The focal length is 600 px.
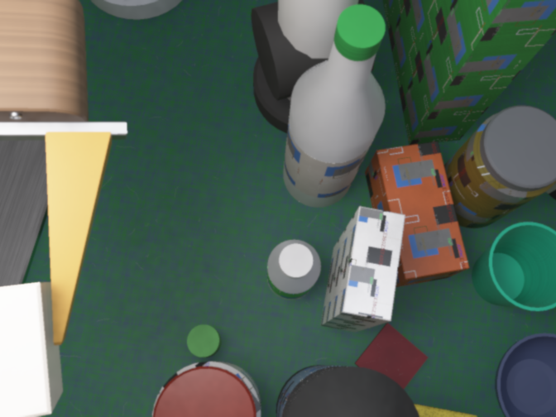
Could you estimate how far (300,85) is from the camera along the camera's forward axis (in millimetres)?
467

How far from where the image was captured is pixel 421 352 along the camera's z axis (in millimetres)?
607

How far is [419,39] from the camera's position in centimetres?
59.0

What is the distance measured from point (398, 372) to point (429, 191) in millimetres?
186

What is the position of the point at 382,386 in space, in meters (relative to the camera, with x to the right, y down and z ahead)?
(0.064, 0.110, 0.365)

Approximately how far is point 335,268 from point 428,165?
13.9 cm

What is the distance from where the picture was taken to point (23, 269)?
0.61 m

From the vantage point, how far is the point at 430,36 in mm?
557

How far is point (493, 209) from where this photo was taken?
1.851 ft

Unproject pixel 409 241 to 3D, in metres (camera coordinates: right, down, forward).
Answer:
(0.126, 0.031, 0.567)

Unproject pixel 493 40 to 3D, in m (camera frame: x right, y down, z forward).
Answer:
(0.165, -0.129, 0.450)

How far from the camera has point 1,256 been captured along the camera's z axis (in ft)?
2.02

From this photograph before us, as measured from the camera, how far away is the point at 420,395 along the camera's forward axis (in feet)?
1.98

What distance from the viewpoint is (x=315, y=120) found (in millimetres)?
454

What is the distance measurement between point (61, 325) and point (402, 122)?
0.50 meters

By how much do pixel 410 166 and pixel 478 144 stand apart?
79mm
